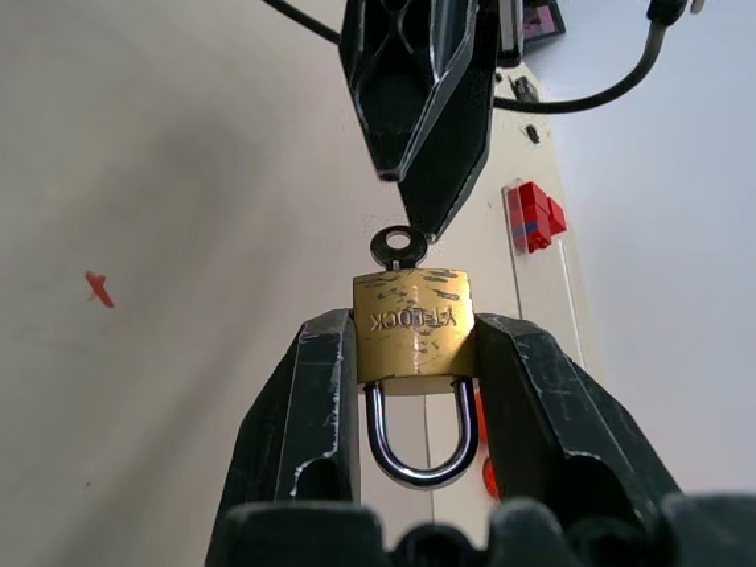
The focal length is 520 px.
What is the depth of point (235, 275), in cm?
25.5
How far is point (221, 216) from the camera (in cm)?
25.9
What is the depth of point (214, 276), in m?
0.246
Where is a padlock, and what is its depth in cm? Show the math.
Location: (413, 312)
Opposite edges: (409, 228), (422, 488)
Size in the image = √((422 − 409)² + (488 − 228)²) = 260 px
Physical size ≈ 5.3 cm
Distance = focal length × physical size / size in the image = 520 × 5.3 / 260 = 10.6 cm
